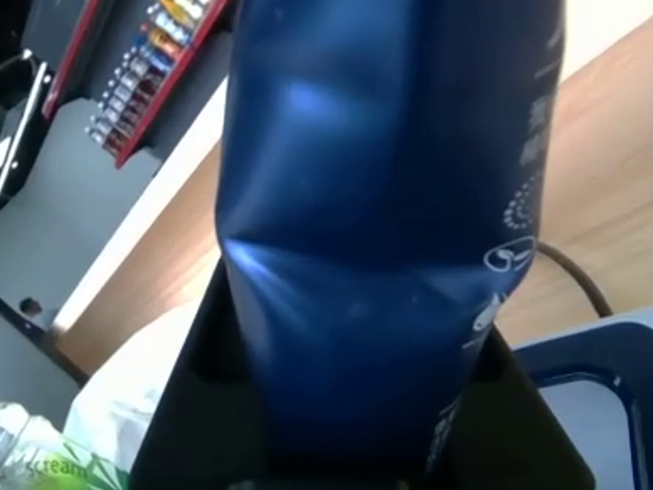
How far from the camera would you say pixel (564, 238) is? 28.6 centimeters
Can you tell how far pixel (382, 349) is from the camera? 5.9 centimeters
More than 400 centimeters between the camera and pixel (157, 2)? no
